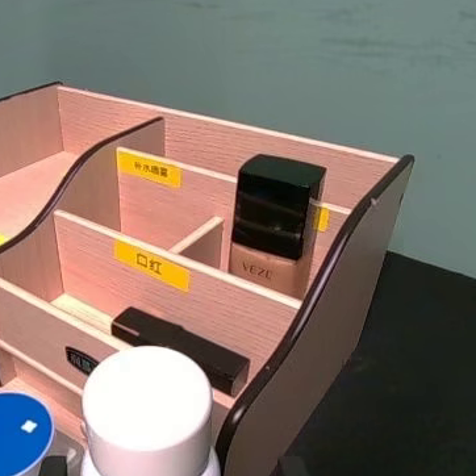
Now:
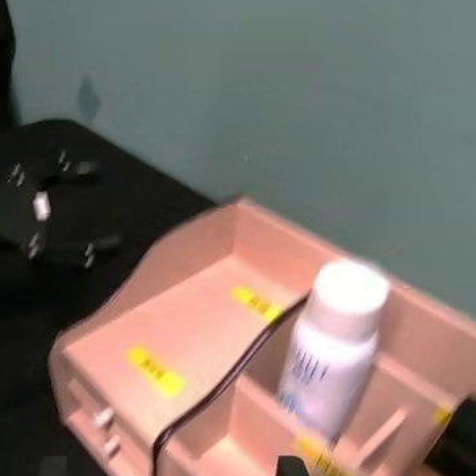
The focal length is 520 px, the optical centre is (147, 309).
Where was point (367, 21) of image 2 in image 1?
out of view
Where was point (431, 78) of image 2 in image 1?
out of view
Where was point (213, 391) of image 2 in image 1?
[32, 223]
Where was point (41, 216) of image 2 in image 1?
out of view
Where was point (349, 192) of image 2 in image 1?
[179, 100]
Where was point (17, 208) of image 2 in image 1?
out of view
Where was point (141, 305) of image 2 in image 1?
out of view
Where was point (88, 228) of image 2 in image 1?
out of view
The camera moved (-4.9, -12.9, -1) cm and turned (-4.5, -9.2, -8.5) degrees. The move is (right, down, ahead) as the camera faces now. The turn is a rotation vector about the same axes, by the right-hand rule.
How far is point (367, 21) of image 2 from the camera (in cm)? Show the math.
Match in image 1: out of view, so can't triangulate
Estimated depth ≈ 43.0 cm
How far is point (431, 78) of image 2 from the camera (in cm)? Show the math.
Match in image 1: out of view, so can't triangulate
Estimated depth ≈ 40.9 cm
